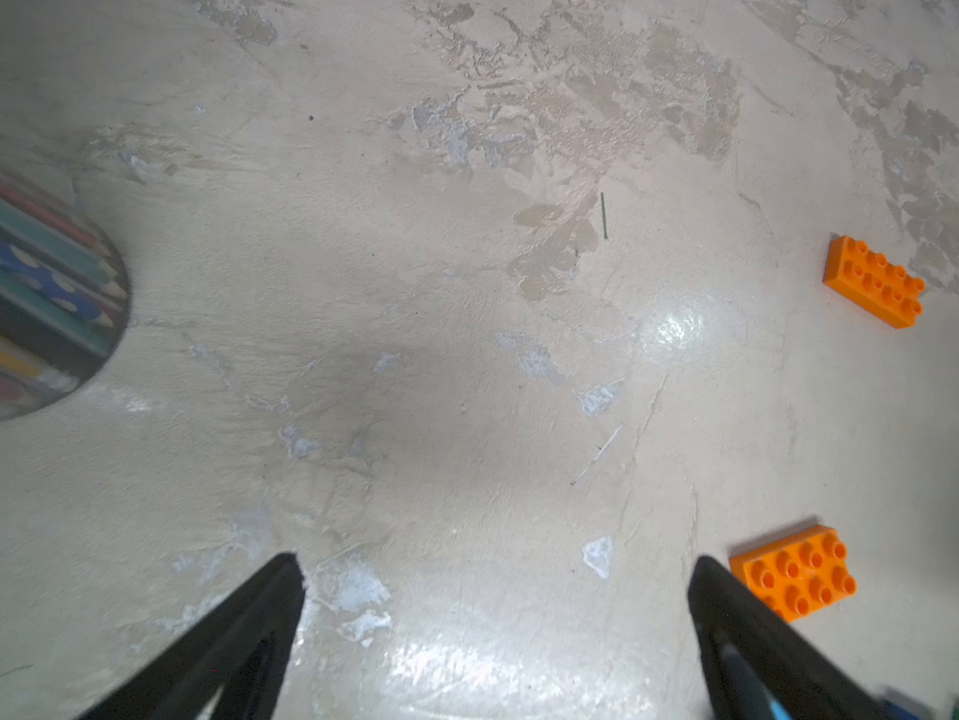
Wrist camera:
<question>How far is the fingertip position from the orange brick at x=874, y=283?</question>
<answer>300 mm from the fingertips.</answer>
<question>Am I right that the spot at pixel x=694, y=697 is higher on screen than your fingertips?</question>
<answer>No.</answer>
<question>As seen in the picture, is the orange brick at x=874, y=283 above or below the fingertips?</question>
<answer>The orange brick at x=874, y=283 appears above the fingertips in the picture.</answer>
